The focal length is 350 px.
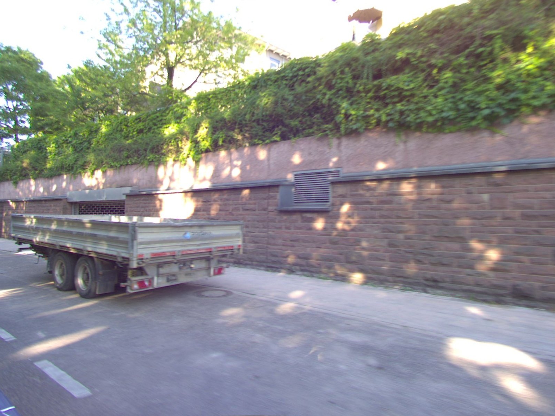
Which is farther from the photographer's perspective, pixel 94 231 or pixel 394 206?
pixel 394 206

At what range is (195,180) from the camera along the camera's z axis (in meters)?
12.1

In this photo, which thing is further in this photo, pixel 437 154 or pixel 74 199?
pixel 74 199

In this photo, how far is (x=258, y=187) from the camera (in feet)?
31.8

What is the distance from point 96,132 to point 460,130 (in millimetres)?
16141

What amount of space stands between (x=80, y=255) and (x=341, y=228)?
18.8ft

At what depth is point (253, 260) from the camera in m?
9.70

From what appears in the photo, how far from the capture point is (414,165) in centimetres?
795

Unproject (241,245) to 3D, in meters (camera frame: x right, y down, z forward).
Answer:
(-0.74, 0.74, 6.93)

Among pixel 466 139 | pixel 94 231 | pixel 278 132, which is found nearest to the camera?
pixel 94 231

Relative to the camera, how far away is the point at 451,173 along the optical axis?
22.7 ft

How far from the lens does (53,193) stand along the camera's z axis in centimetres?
1831

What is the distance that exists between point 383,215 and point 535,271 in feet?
8.86

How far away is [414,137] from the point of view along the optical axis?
26.1ft

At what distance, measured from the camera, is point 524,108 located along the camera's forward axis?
267 inches

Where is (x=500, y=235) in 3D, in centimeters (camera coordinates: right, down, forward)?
(391, 47, 640)

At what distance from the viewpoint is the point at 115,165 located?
1513 cm

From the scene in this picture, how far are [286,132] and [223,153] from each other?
2.44m

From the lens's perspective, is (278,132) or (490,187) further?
(278,132)

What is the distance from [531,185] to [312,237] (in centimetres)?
434

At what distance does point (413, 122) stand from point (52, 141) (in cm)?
1962

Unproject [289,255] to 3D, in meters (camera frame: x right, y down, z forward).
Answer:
(0.31, 1.19, 8.93)

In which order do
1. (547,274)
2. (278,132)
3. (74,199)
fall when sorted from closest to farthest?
(547,274) < (278,132) < (74,199)
